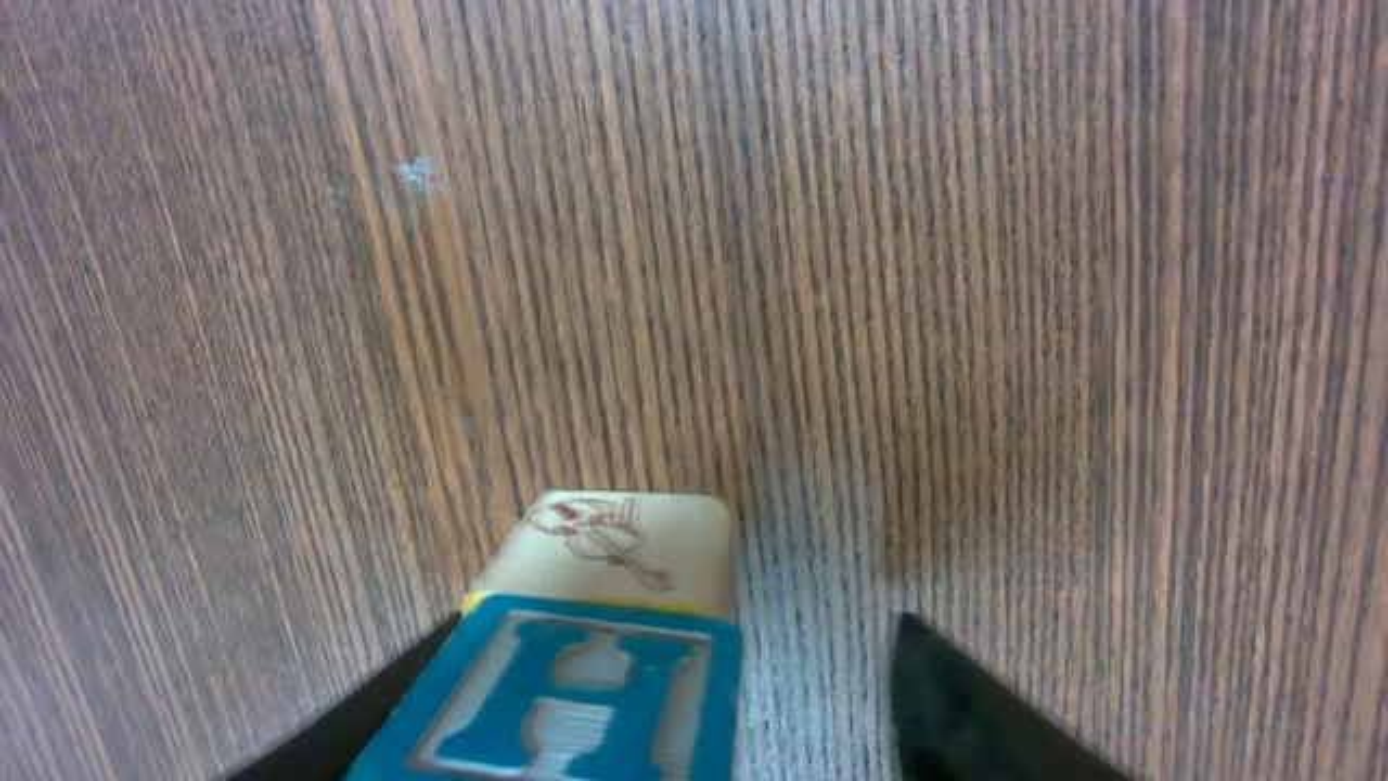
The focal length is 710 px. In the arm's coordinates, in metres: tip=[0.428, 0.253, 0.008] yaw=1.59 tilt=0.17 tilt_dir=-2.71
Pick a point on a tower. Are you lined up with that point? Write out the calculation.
Tower: at (590, 569)
Spot straight below the gripper: (695, 569)
Gap right in the picture ≈ -0.012 m
Gap up in the picture ≈ 0.014 m
Picture right, in the arm's axes = (cos(yaw), sin(yaw)) = (cos(1.59), sin(1.59)) = (-0.019, 1.000)
Picture up, in the arm's axes = (-sin(yaw), cos(yaw)) = (-1.000, -0.019)
Move = gap right · picture right + gap up · picture up = -0.012 · (-0.019, 1.000) + 0.014 · (-1.000, -0.019) = (-0.014, -0.012) m
Target = tip + move = (0.428, 0.253) + (-0.014, -0.012) = (0.414, 0.241) m
Length of the move = √((-0.014)² + (-0.012)²) = 0.018 m
Lined up (within 0.02 m)? 0.018 < 0.02, so yes
